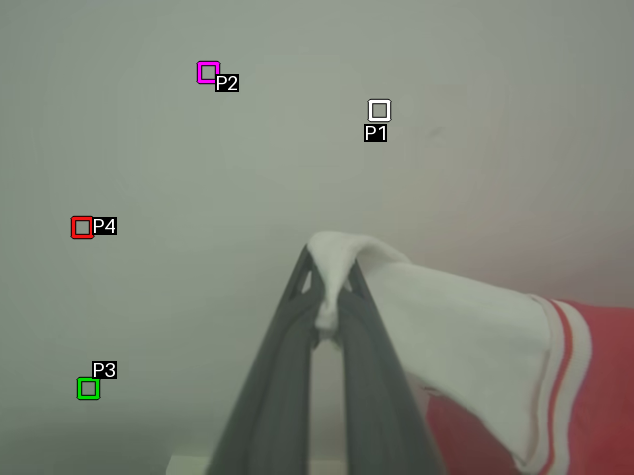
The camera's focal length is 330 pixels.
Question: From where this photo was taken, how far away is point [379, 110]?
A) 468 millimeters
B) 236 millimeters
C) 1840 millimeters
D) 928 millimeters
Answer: B

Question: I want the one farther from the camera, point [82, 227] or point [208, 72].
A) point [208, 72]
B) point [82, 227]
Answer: B

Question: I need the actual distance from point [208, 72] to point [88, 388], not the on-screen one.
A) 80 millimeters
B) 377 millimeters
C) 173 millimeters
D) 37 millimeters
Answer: B

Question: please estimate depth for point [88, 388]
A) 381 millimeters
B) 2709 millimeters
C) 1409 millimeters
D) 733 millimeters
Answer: A

